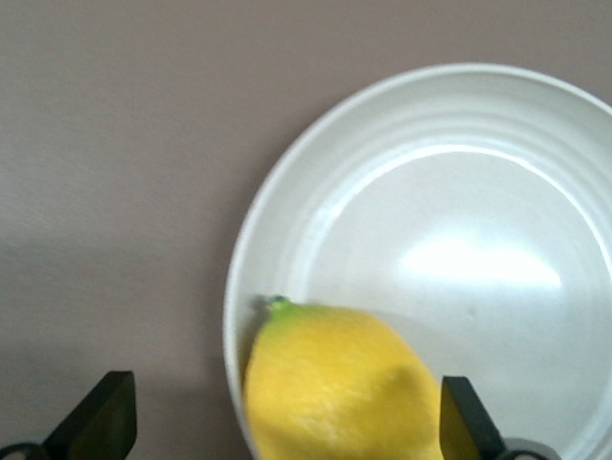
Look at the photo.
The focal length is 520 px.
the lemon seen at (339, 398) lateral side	Right.
